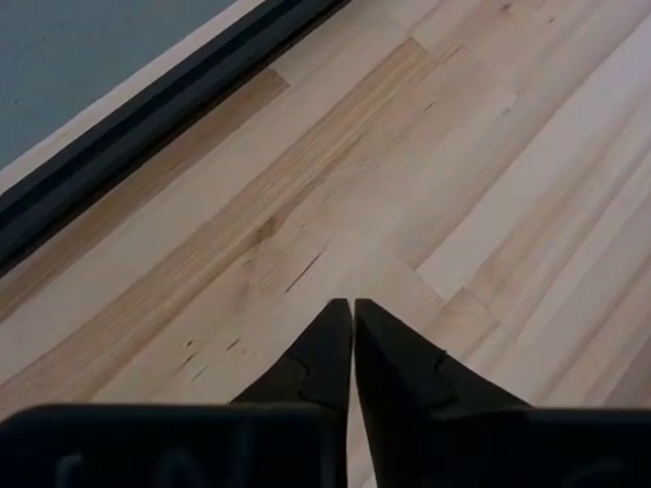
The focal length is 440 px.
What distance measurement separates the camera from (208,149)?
0.731 ft

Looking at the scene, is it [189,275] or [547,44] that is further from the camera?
[547,44]

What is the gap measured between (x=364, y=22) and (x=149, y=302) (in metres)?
0.195

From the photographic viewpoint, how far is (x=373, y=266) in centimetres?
22.0

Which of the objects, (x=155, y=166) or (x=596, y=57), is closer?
(x=155, y=166)

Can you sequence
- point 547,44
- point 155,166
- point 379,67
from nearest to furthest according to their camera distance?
point 155,166, point 379,67, point 547,44

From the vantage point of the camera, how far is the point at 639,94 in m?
0.273

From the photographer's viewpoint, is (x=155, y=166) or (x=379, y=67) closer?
(x=155, y=166)

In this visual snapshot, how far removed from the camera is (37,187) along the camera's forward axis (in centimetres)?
19.0

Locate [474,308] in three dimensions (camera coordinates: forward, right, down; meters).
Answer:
(0.223, 0.075, 0.033)

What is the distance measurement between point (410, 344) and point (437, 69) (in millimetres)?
219

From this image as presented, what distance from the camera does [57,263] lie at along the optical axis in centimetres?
19.9

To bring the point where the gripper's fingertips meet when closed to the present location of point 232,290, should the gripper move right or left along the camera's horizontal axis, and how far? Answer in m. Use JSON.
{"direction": "left", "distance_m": 0.053}

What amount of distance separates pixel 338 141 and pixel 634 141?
0.591 feet

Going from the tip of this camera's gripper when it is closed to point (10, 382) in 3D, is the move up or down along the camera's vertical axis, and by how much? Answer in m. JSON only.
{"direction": "down", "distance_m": 0.040}

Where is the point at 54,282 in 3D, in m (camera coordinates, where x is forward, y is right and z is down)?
(0.197, -0.123, 0.018)

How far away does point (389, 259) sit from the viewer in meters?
0.222

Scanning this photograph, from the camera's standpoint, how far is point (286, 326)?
0.679ft

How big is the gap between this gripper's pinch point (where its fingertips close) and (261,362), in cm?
10.5

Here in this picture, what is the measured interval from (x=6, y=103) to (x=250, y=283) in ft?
0.478

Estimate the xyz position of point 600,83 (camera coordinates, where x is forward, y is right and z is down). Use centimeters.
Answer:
(27.0, 16.8, -9.9)

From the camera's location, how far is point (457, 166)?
0.241 meters

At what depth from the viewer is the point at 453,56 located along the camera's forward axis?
0.259 metres

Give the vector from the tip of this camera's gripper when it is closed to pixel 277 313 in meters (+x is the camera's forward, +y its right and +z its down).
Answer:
(0.098, -0.031, 0.013)

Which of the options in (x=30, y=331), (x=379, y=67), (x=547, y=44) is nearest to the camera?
(x=30, y=331)

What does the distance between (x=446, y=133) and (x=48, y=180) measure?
7.90 inches

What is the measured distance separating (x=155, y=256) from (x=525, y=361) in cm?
18.9
